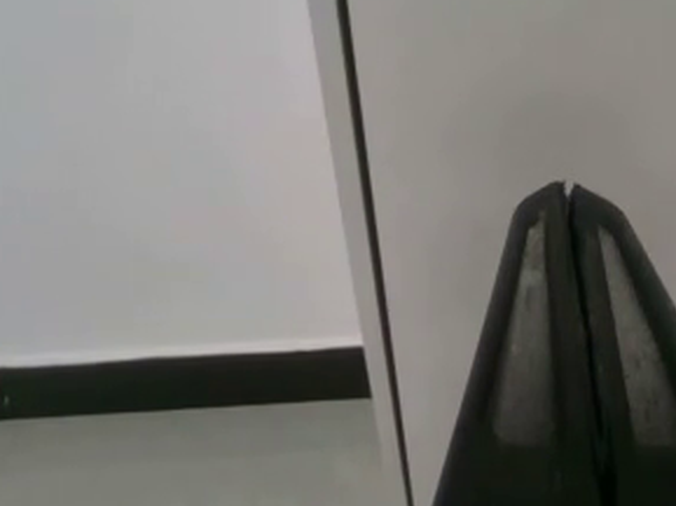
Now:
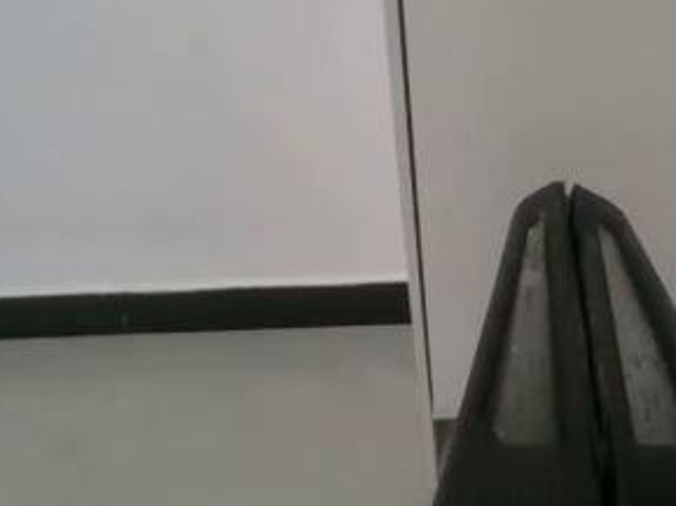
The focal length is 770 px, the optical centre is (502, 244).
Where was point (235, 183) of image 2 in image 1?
[135, 220]
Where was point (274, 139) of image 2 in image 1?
[185, 157]
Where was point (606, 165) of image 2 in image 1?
out of view
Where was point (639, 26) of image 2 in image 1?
out of view
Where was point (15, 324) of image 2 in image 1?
out of view
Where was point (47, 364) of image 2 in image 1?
out of view
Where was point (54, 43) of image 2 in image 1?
out of view
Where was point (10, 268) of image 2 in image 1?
out of view
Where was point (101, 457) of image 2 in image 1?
out of view
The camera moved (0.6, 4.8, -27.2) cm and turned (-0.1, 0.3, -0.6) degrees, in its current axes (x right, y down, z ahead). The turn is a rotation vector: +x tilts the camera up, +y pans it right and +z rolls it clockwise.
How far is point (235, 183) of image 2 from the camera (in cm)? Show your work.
Same point in image 1: (135, 220)
Lens distortion: small
With the camera's turn undone = (135, 220) rotated by (0.1, -0.3, 0.6) degrees = (130, 215)
Disparity in x = 130 - 235 = -105 px
Pixels from centre = 130 - 502 = -372 px
Depth = (focal length * move right - pixels from centre * move ahead) / disparity = (770 * 0.6 - (-372) * (-27.2)) / (-105) = (462 - 10118.4) / (-105) = -9656.4 / (-105) = 92.0 cm
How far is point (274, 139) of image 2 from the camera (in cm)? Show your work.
Same point in image 1: (185, 157)
Lens distortion: small
With the camera's turn undone = (185, 157) rotated by (0.1, -0.3, 0.6) degrees = (181, 152)
Disparity in x = 181 - 274 = -93 px
Pixels from centre = 181 - 502 = -321 px
Depth = (focal length * move right - pixels from centre * move ahead) / disparity = (770 * 0.6 - (-321) * (-27.2)) / (-93) = (462 - 8731.2) / (-93) = -8269.2 / (-93) = 88.9 cm
